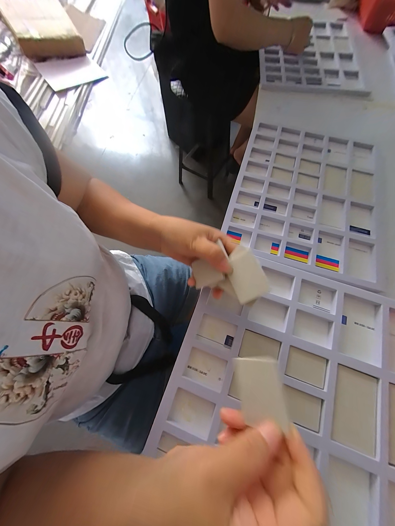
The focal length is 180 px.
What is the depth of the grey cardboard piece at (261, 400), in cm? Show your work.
Endpoints: (268, 357), (285, 434)
Physical size ≈ 6.7 cm
Size in pixels = √((285 - 268)² + (434 - 357)²) = 79 px
Depth = focal length · physical size / size in pixels = 180 · 6.7 / 79 = 15.3 cm
